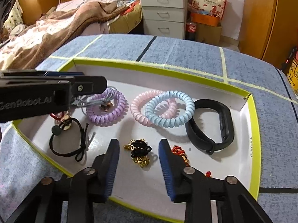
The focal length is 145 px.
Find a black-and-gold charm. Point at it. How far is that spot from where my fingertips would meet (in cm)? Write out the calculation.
Where the fingertips would meet: at (139, 147), depth ≈ 12.9 cm
Black-and-gold charm: at (139, 151), depth ≈ 12.9 cm
Ahead = object depth - fingertip depth = 12.9 - 12.9 = 0.0 cm
Right of the fingertips ≈ 0.0 cm
Down from the fingertips ≈ 0.4 cm
Straight-line distance = √(ahead² + right² + down²) = √(0.0² + 0.0² + 0.4²) = 0.4 cm
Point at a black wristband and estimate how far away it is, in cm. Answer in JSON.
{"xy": [212, 127], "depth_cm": 14.9}
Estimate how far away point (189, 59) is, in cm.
24.0
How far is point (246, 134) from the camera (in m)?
0.13
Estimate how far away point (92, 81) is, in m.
0.13
